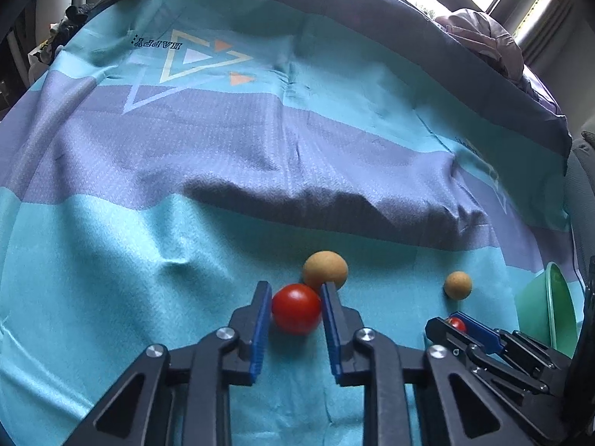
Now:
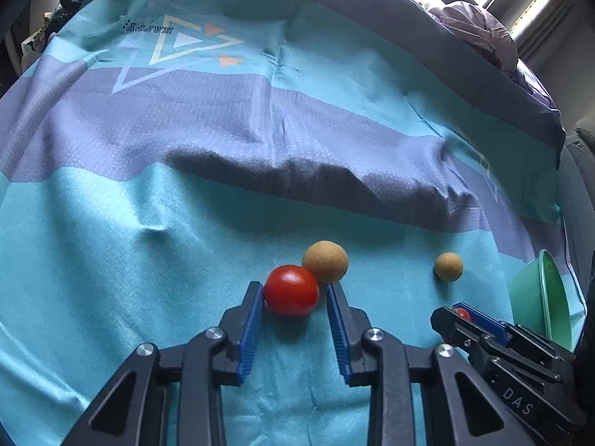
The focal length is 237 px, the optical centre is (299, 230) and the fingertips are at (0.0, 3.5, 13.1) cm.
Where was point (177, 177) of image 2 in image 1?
[196, 208]
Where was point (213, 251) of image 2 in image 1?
[233, 278]
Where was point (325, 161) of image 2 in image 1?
[341, 188]
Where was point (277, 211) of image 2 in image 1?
[295, 240]
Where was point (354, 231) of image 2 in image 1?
[368, 256]
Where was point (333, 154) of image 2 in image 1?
[348, 180]
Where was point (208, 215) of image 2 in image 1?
[228, 244]
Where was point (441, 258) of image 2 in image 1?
[451, 277]
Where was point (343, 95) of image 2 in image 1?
[354, 112]
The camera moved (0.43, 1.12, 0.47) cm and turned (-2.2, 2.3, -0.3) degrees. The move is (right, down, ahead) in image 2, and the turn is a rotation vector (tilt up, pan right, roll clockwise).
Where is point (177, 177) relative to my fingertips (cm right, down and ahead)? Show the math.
In image 1: (196, 208)
Lens distortion: too large to triangulate
Depth by eye ≈ 11.1 cm
Right of the camera ≈ -6.4 cm
Down from the camera ≈ -2.8 cm
From the fingertips = (right, down, depth) - fingertips = (-6.4, -2.8, 11.1) - (0.0, 3.5, 13.1) = (-6.4, -6.3, -2.0) cm
If I closed now, would that point be between the fingertips? no
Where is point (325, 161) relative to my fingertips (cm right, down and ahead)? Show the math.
In image 1: (341, 188)
Lens distortion: too large to triangulate
Depth by eye ≈ 14.4 cm
Right of the camera ≈ 1.7 cm
Down from the camera ≈ -4.4 cm
From the fingertips = (right, down, depth) - fingertips = (1.7, -4.4, 14.4) - (0.0, 3.5, 13.1) = (1.7, -7.9, 1.3) cm
If I closed now, would that point be between the fingertips? no
